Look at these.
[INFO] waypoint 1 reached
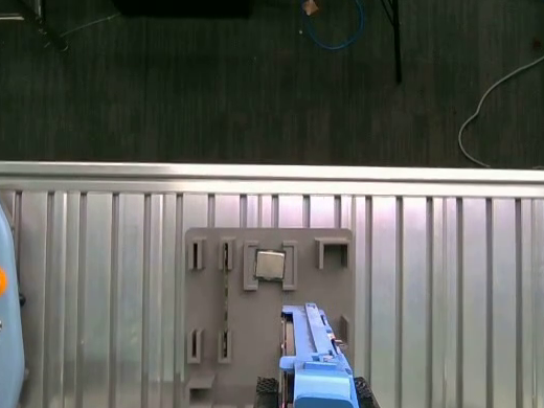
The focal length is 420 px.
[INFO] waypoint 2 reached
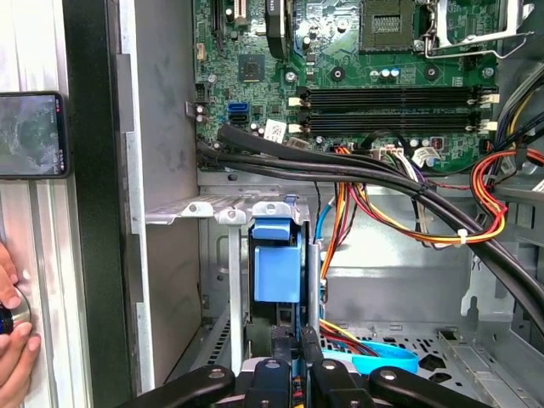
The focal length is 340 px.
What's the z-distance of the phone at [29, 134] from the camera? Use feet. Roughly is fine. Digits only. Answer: 1
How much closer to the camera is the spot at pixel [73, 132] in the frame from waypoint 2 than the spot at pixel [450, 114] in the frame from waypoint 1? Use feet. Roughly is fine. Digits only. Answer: 4
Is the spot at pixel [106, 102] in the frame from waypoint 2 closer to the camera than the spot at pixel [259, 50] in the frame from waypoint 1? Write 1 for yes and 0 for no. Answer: 1
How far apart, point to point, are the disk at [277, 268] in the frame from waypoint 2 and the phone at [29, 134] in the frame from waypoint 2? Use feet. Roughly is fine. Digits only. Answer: 1
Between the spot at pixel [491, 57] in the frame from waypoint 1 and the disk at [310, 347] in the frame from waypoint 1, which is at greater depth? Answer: spot at pixel [491, 57] in the frame from waypoint 1
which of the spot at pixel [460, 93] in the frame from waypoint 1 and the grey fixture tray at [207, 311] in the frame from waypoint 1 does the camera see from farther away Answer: spot at pixel [460, 93] in the frame from waypoint 1
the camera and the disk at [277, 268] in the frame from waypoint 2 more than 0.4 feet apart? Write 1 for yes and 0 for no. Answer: 1
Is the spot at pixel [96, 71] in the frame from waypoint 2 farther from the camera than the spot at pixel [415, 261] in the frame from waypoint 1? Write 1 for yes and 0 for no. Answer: 0
